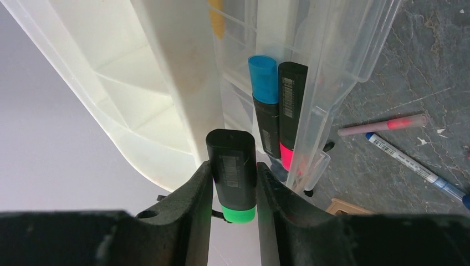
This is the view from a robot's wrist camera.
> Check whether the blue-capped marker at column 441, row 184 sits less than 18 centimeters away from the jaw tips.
No
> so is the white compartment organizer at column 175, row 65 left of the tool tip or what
Yes
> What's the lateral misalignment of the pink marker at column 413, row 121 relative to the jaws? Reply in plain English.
About 19.7 centimeters right, I think.
